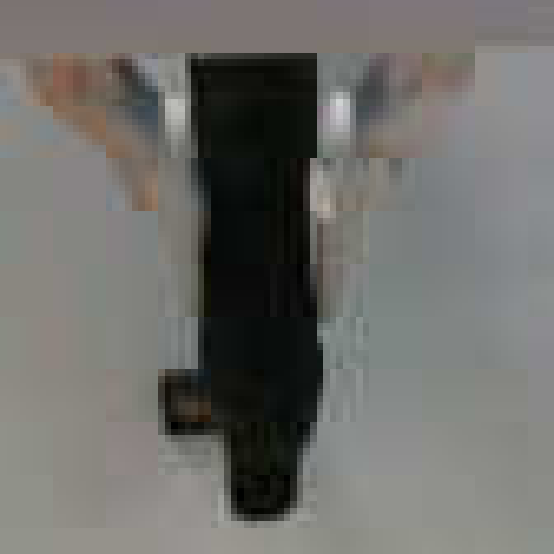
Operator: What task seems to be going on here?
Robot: Gripping a dark object
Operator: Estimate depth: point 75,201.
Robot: 345 millimeters.
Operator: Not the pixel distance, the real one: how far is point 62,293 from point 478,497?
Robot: 231 millimeters.
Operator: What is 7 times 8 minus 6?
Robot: Seven times eight minus six is 50.
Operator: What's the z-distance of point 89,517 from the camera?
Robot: 329 millimeters.
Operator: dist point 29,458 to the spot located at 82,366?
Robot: 48 millimeters.
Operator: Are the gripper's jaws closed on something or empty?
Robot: The jaws are closed on something black.
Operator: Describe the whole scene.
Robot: A gripper with pale, partly orange-tinted fingers reaches in from the top of a blurry photo, with a long black object between its fingers. A small, dark, squarish piece with an orange-brown spot is beside the lower left of the black object. The background is a plain pale grey surface.
